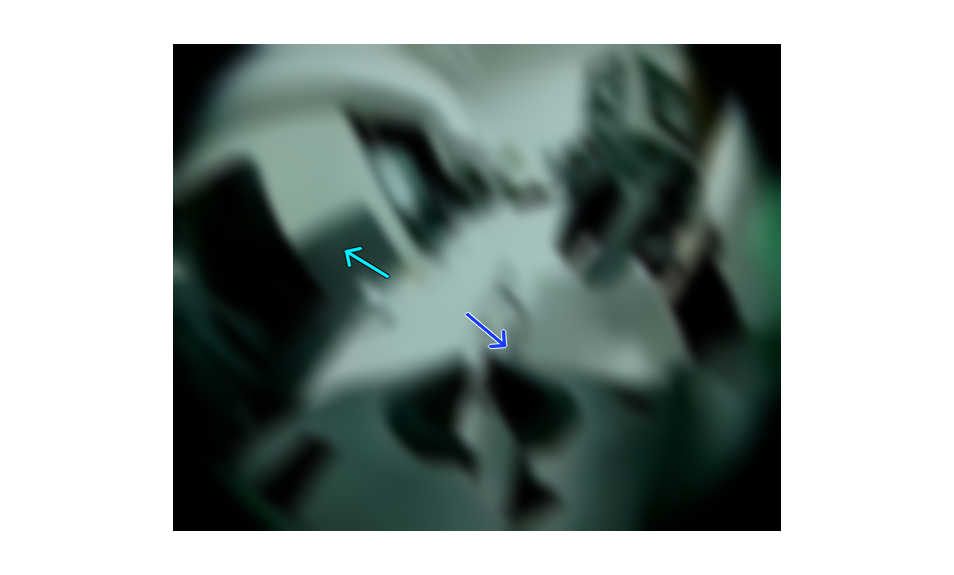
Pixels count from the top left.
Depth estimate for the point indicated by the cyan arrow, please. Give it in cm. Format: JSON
{"estimate_cm": 31}
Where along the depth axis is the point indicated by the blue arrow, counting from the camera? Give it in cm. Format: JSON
{"estimate_cm": 15}
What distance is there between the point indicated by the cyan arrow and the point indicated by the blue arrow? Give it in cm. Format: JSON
{"estimate_cm": 46}
